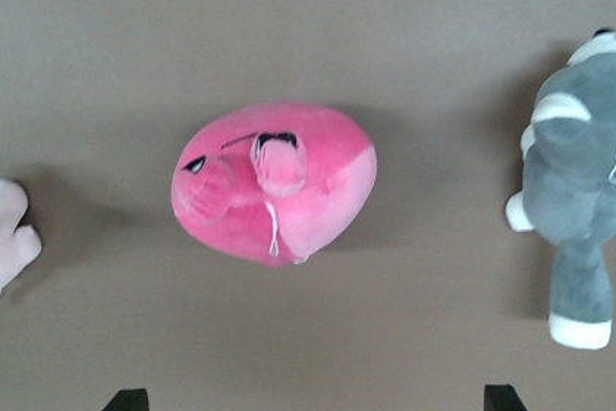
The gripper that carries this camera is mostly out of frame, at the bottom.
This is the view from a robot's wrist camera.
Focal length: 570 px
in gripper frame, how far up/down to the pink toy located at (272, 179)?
3.9cm up
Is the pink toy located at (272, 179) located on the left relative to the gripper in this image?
yep
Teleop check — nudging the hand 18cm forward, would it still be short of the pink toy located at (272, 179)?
yep
